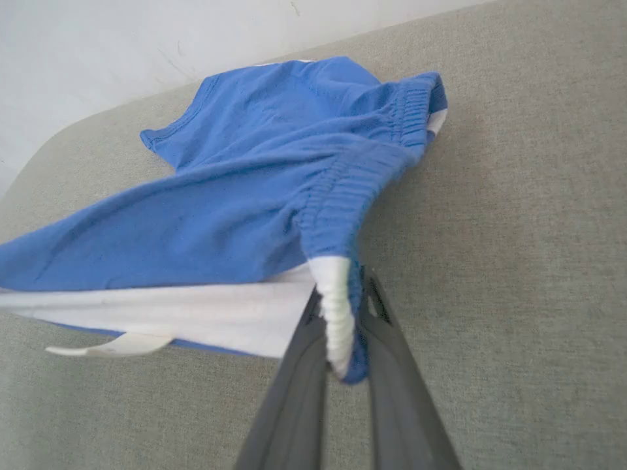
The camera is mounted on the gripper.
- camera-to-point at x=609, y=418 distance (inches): 4.7
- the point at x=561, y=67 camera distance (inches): 8.1
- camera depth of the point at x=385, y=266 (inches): 7.4
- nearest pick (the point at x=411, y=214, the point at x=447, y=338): point at x=447, y=338
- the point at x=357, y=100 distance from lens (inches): 8.7
